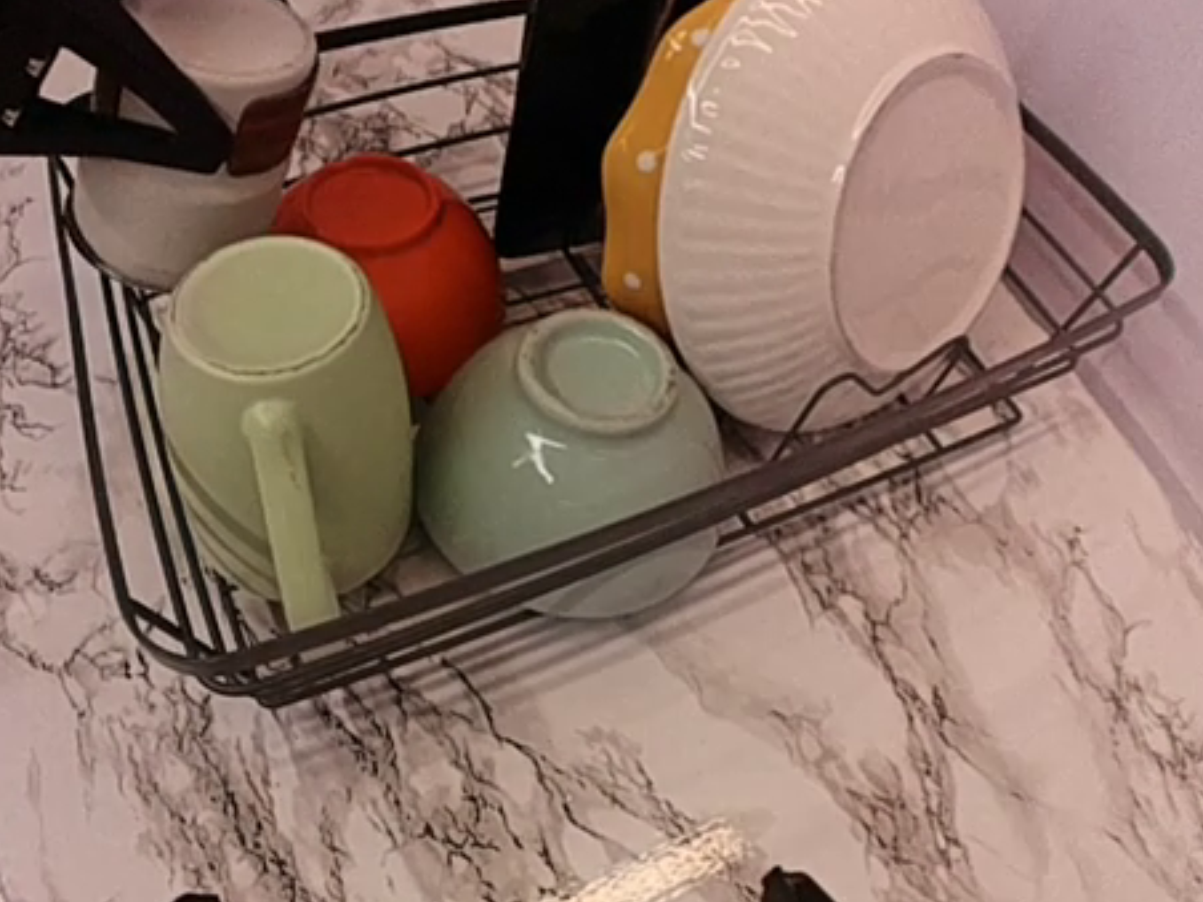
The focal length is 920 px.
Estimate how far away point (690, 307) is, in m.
0.296
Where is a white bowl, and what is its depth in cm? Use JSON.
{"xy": [842, 195], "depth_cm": 26.3}
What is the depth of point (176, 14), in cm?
24.2
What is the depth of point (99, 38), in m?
0.204
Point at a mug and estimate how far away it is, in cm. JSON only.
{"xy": [278, 360], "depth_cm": 23.4}
